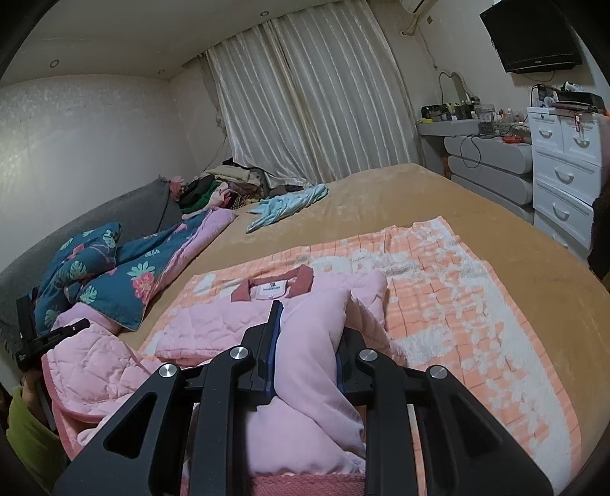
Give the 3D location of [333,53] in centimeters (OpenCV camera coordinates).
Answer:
(35.6, -230.4, 200.2)

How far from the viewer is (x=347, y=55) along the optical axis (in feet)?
6.527

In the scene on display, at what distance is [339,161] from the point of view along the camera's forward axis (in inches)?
104.72

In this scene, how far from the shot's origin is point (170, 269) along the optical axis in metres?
0.990

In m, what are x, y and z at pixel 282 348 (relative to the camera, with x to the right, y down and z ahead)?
(-0.008, 0.036, 0.081)

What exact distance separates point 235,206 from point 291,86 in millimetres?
1569

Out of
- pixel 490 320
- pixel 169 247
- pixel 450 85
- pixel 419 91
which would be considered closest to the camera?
pixel 490 320

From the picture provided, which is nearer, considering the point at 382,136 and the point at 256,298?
the point at 256,298

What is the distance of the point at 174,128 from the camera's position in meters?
2.546

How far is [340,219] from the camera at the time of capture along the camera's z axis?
37.88 inches

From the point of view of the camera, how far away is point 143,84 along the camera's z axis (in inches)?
77.38

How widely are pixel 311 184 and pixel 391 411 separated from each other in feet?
8.926

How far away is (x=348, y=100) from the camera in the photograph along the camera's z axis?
2.279m

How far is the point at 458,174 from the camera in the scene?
5.578ft

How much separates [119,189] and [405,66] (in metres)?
3.451

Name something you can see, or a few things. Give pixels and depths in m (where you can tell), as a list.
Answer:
- green sleeve [27,427]
- pink quilted jacket [214,324]: 0.460 m

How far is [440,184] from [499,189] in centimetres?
72.6
